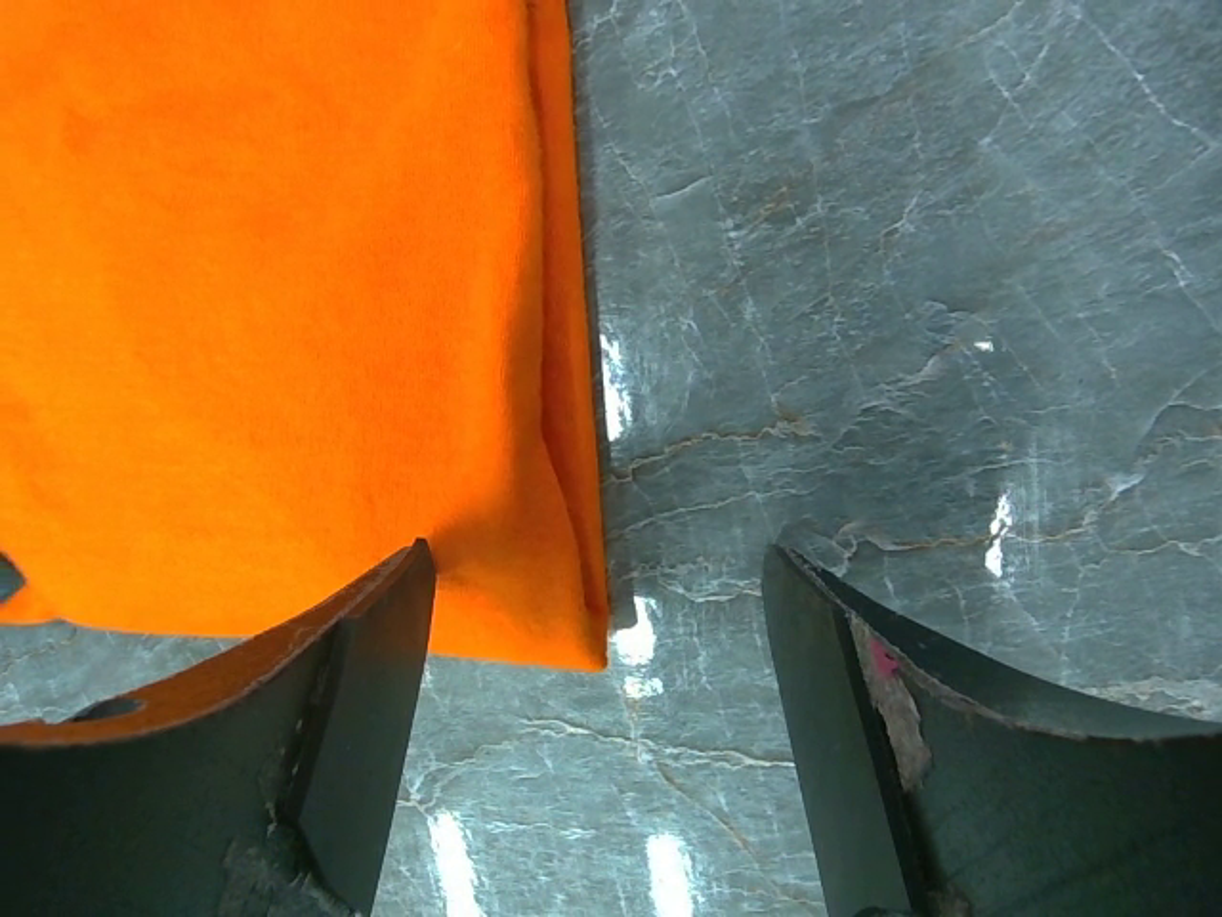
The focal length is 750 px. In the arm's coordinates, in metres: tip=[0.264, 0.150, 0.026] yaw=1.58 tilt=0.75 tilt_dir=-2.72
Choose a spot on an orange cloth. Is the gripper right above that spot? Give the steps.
Orange cloth: pixel (294, 342)
Spot straight below the gripper: (610, 553)
Error right in the picture ≈ -0.064 m
Error up in the picture ≈ 0.044 m
Picture right, in the arm's axes = (cos(yaw), sin(yaw)) = (cos(1.58), sin(1.58)) = (-0.009, 1.000)
Picture up, in the arm's axes = (-sin(yaw), cos(yaw)) = (-1.000, -0.009)
Move = error right * picture right + error up * picture up = -0.064 * (-0.009, 1.000) + 0.044 * (-1.000, -0.009) = (-0.043, -0.064) m
Goal = tip + move = (0.264, 0.150) + (-0.043, -0.064) = (0.221, 0.086) m
Distance to move = sqrt((-0.043)^2 + (-0.064)^2) = 0.077 m
Lined up (within 0.02 m)? 0.077 >= 0.02, so no
